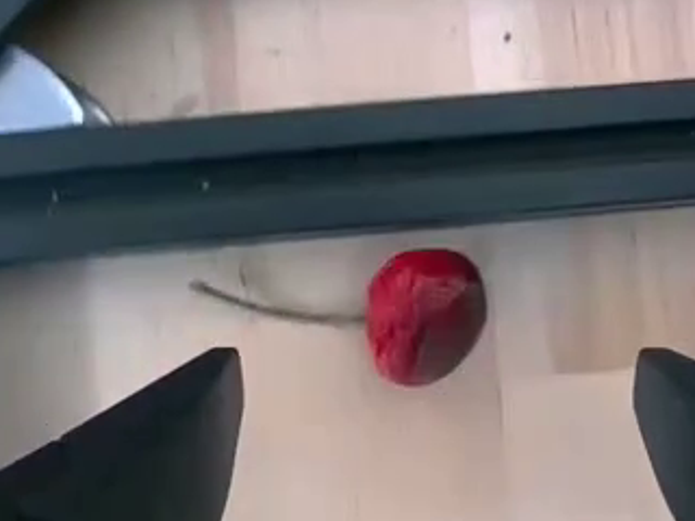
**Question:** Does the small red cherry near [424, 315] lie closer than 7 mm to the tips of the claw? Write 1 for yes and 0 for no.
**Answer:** 0

